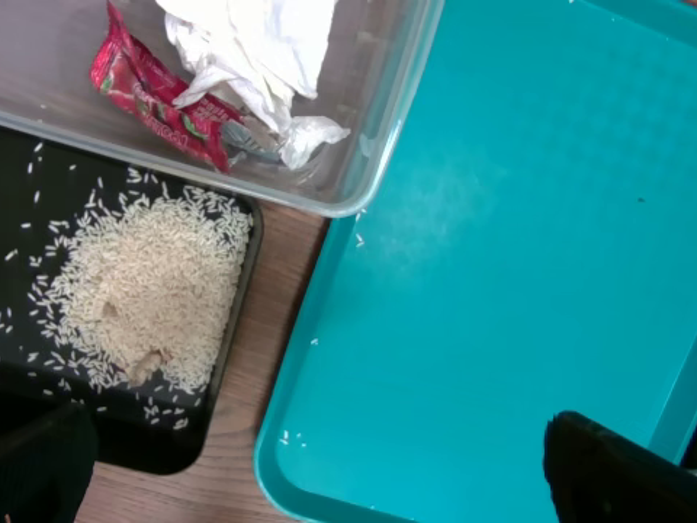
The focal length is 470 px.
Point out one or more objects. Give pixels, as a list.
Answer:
- clear tub [382, 138]

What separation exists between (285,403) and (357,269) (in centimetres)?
10.6

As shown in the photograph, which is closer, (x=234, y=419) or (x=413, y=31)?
(x=413, y=31)

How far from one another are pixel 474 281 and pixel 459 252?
23 mm

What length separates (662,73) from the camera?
13.12 inches

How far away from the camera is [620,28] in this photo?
32.5 centimetres

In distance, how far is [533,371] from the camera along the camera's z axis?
1.148 ft

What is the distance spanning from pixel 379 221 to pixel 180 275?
0.138 metres

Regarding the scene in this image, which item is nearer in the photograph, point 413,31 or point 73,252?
point 413,31

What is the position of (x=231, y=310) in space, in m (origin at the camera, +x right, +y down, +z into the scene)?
(-0.079, 0.033, 0.315)

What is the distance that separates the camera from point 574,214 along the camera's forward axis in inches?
13.32

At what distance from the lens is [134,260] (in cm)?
30.2

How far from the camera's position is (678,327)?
0.360m

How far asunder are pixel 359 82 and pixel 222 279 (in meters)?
0.154

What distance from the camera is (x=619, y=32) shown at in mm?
326

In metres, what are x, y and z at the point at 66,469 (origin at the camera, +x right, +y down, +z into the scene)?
(-0.051, 0.038, 0.081)

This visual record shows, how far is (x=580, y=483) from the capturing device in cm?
8.6

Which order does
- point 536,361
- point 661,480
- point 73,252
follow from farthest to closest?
point 536,361
point 73,252
point 661,480
